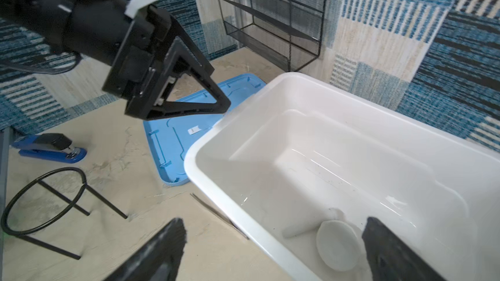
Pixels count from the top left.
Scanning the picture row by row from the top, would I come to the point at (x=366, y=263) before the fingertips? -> no
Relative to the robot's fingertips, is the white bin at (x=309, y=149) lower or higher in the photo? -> higher
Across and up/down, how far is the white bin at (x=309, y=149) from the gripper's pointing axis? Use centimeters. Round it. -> right: 8 cm / down: 16 cm
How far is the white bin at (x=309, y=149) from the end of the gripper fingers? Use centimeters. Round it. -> 35 cm
